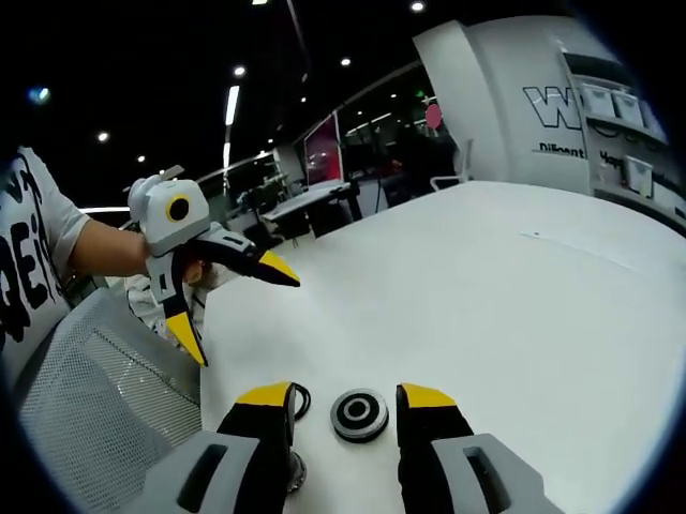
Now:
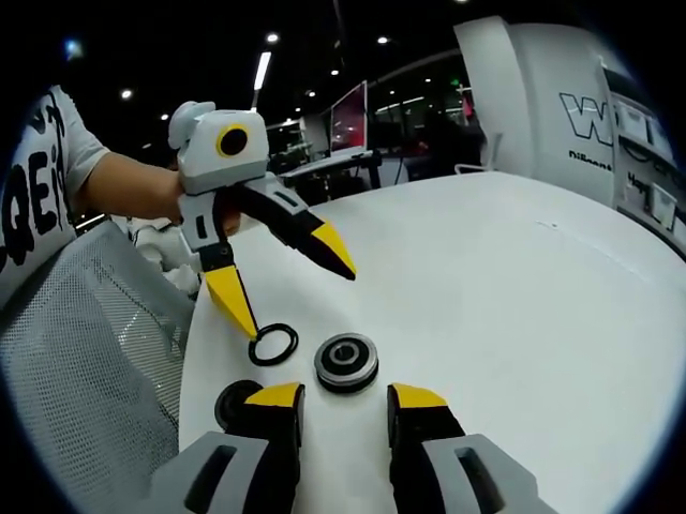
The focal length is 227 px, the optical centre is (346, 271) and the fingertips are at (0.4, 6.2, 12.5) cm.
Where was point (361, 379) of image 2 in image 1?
[374, 430]
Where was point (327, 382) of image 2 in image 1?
[344, 435]
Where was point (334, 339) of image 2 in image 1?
[347, 396]
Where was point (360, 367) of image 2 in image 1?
[373, 421]
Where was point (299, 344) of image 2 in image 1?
[311, 400]
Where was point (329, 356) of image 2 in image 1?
[343, 412]
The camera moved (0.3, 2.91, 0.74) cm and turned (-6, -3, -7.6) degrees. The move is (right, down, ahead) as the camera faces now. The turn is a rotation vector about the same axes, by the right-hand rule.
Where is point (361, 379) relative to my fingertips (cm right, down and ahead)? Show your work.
Same point in image 1: (374, 430)
Lens distortion: too large to triangulate
Depth ≈ 12.7 cm
Right of the camera ≈ 0.9 cm
Down from the camera ≈ 6.6 cm
Offset = (right, down, depth) - fingertips = (0.9, 6.6, 12.7) - (0.4, 6.2, 12.5) = (0.5, 0.4, 0.2) cm
Between the fingers? yes
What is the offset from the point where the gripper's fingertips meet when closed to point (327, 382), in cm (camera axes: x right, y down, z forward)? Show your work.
Same point in image 1: (344, 435)
Lens distortion: too large to triangulate
Depth ≈ 13.1 cm
Right of the camera ≈ -1.2 cm
Down from the camera ≈ 7.0 cm
Offset = (right, down, depth) - fingertips = (-1.2, 7.0, 13.1) - (0.4, 6.2, 12.5) = (-1.6, 0.8, 0.6) cm
Between the fingers? maybe
